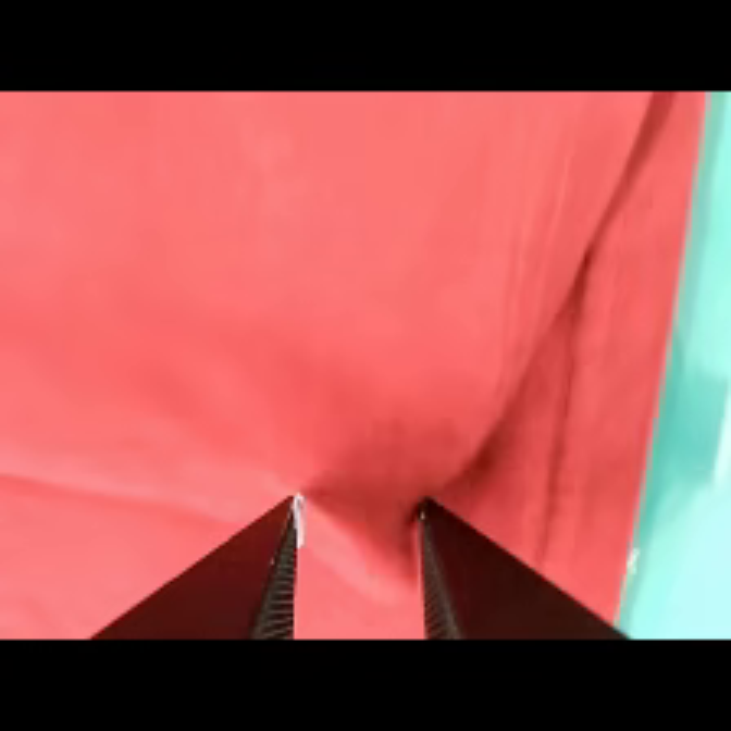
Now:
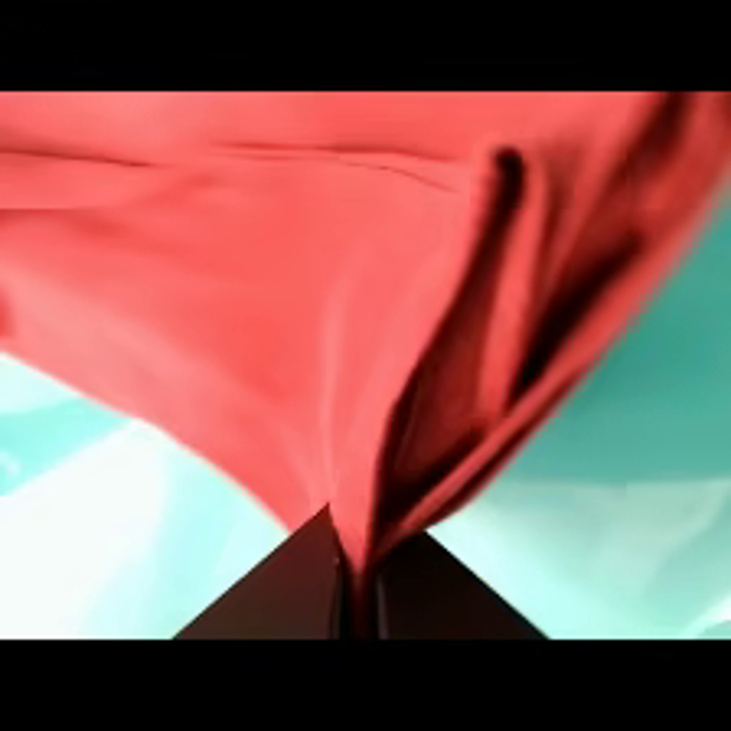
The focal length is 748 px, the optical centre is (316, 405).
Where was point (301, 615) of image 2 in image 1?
on the gripper
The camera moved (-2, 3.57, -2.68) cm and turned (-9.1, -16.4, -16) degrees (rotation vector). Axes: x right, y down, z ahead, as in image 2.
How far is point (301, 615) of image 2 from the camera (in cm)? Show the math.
In image 1: it moves with the camera, so can't triangulate
Estimated depth ≈ 11.0 cm
